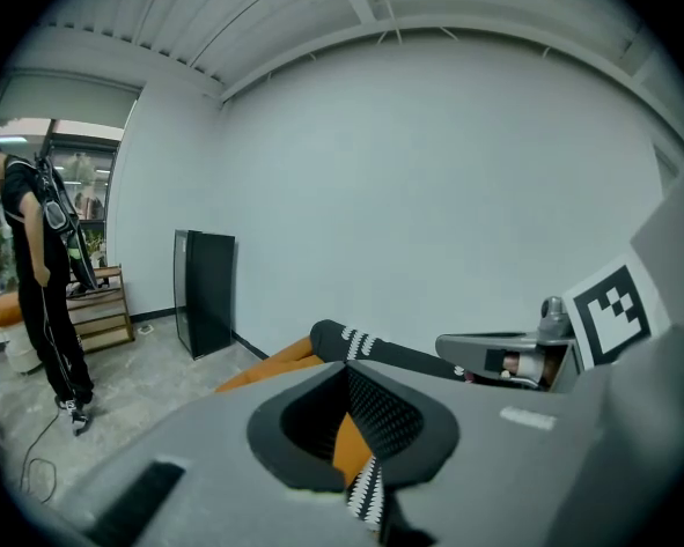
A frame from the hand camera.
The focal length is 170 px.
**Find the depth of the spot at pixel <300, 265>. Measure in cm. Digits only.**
108.0

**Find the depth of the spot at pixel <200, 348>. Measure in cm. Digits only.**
116.4

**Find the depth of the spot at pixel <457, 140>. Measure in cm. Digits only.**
63.6

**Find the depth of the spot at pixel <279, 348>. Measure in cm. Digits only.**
123.0

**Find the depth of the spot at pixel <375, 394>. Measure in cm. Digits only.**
7.8

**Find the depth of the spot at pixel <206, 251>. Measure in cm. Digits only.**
112.3

